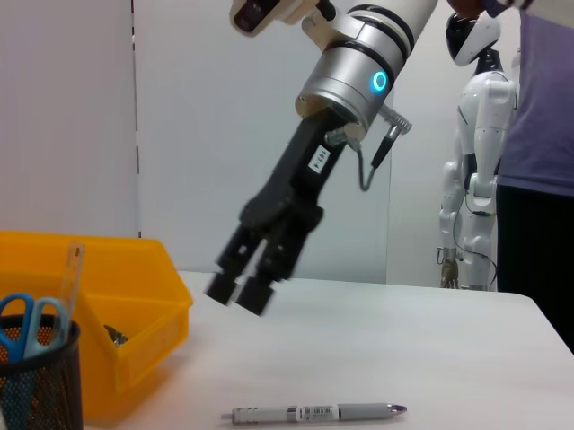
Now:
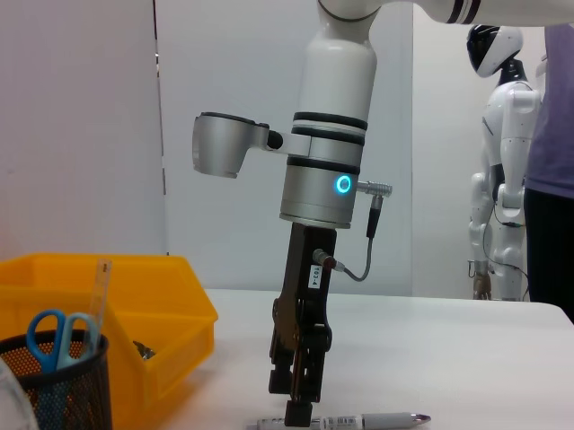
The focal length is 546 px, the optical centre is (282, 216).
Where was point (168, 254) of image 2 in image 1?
[140, 235]
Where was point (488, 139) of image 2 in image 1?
[462, 128]
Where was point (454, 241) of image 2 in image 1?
[424, 227]
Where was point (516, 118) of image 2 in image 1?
[490, 108]
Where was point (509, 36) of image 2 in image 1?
[488, 25]
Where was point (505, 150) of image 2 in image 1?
[478, 139]
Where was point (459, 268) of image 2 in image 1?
[428, 255]
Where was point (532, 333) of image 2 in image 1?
[504, 323]
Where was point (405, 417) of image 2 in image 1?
[381, 408]
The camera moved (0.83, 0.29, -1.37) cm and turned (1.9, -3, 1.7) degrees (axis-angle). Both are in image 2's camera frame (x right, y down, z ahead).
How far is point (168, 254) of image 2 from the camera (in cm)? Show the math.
Same point in image 1: (140, 235)
Lens distortion: small
Without the rotation = (140, 235) rotated by (-1.9, 3, -1.7) degrees = (171, 257)
Shift in x = 171 − 168 = 3 px, too small to triangulate
Depth ≈ 91.1 cm
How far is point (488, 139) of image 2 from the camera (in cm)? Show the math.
Same point in image 1: (462, 128)
Lens distortion: small
Without the rotation = (462, 128) rotated by (-1.9, 3, -1.7) degrees = (491, 139)
Shift in x = 491 − 488 = 3 px, too small to triangulate
Depth ≈ 199.4 cm
